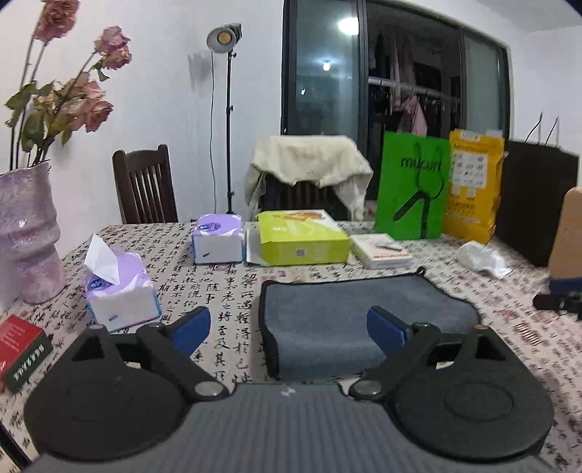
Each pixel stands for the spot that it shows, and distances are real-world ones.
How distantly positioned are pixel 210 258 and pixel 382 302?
1.048 ft

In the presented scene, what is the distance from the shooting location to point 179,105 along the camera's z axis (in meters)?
1.305

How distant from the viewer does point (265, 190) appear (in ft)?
4.630

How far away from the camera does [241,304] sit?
39.4 cm

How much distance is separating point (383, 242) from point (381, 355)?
0.350 m

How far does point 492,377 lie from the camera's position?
1.99 inches

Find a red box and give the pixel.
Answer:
(22, 349)

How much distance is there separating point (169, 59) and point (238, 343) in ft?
4.593

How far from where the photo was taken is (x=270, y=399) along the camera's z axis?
55mm

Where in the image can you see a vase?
(26,233)

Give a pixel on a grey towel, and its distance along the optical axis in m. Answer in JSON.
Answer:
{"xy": [349, 312], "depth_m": 0.353}

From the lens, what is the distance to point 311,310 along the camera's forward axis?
1.177 feet

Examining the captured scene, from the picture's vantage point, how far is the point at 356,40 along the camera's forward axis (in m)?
1.689

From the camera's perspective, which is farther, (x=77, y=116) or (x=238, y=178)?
(x=238, y=178)

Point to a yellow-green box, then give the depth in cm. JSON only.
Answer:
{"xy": [301, 237], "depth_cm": 51.6}

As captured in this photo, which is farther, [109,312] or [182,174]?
[182,174]

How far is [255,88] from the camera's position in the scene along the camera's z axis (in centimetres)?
173.2

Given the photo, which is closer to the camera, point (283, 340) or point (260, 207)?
point (283, 340)

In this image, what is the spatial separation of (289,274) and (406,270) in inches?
9.10

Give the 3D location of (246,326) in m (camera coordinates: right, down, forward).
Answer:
(-0.057, 0.111, 0.346)

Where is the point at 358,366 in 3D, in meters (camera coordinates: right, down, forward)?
(0.074, 0.133, 0.265)
